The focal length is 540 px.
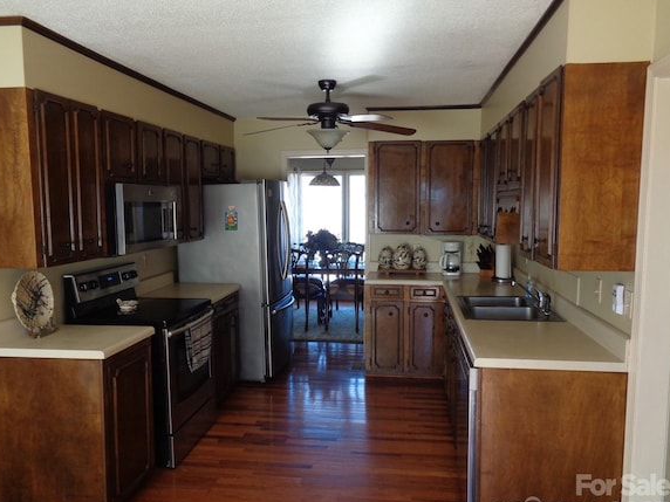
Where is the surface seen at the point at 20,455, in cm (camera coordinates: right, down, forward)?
(-152, 99, 254)

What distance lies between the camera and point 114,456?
259 cm

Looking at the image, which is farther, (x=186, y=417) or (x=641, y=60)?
(x=186, y=417)

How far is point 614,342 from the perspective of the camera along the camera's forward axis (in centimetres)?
237

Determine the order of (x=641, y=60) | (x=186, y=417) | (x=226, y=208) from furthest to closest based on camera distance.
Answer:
(x=226, y=208)
(x=186, y=417)
(x=641, y=60)

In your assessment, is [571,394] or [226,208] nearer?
[571,394]

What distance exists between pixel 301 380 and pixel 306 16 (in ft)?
10.3

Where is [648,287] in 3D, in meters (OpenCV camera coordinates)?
(1.21, 0.14, 2.10)

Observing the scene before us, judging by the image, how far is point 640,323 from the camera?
215 cm

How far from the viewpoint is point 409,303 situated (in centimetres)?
461

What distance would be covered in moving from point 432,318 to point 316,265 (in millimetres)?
2752

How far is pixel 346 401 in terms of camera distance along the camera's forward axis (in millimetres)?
4179

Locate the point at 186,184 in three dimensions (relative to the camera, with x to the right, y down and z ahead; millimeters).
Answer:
(-1157, -520, 4173)

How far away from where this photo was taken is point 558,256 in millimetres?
2246

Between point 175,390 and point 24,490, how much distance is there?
2.91 feet

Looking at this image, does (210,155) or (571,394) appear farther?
(210,155)

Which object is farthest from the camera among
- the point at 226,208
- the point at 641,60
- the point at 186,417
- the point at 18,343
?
the point at 226,208

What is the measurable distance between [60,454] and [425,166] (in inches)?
140

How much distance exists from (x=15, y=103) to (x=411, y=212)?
10.7 ft

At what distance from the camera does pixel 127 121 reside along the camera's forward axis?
330 cm

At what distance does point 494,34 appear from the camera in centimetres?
278

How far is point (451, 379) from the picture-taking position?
3.61 metres

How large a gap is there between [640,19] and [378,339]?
3160 millimetres
